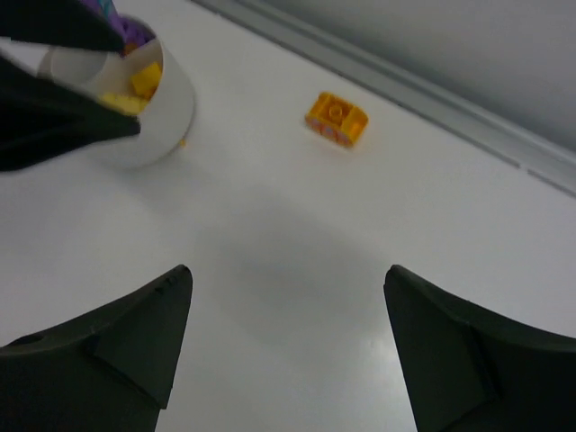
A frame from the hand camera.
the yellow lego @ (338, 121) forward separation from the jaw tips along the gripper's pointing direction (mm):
237
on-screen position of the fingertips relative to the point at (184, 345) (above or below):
above
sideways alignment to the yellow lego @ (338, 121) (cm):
right 5.2
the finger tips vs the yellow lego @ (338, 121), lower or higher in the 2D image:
lower
